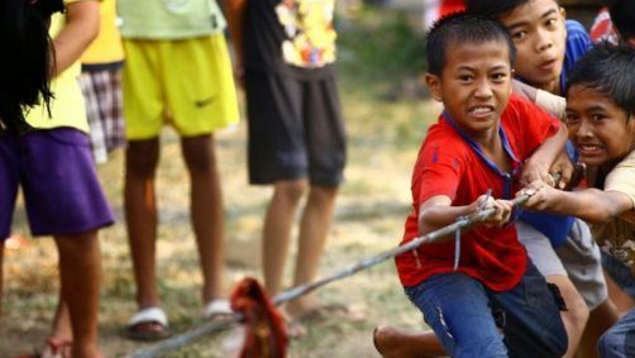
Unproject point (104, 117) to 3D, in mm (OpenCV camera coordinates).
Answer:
(-830, -241, 11874)

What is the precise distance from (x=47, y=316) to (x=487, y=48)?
4.94 meters

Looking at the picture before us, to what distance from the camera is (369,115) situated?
2082 centimetres

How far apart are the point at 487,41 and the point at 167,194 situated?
892cm

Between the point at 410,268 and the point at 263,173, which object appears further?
the point at 263,173

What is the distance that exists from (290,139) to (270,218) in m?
0.43

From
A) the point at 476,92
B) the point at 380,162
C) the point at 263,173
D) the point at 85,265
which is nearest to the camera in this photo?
the point at 476,92

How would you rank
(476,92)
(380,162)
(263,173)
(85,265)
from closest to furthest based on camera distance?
(476,92)
(85,265)
(263,173)
(380,162)

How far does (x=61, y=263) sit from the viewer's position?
10.7 metres

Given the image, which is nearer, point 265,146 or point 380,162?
point 265,146

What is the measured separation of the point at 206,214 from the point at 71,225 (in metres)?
2.28

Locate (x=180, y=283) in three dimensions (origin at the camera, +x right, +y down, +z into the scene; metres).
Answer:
(-0.62, 0.48, 13.82)

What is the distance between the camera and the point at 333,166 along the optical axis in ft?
42.0

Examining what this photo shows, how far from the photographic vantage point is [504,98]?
27.1ft

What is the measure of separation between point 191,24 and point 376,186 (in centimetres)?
542

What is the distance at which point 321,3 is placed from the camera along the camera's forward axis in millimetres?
12554

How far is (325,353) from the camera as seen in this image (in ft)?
39.6

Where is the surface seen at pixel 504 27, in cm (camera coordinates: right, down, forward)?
(52, -43, 855)

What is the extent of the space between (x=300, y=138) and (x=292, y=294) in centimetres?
600

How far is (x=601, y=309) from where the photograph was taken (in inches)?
378

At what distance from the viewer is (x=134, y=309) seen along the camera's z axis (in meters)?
13.0

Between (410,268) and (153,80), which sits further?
(153,80)

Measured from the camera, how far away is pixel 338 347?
1222cm
